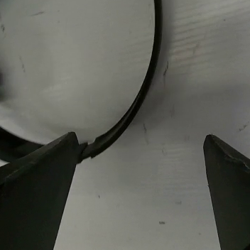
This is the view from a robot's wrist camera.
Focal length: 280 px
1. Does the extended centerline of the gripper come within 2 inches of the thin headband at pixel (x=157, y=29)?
Yes.
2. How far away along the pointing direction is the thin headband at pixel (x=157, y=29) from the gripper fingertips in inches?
2.6 inches.
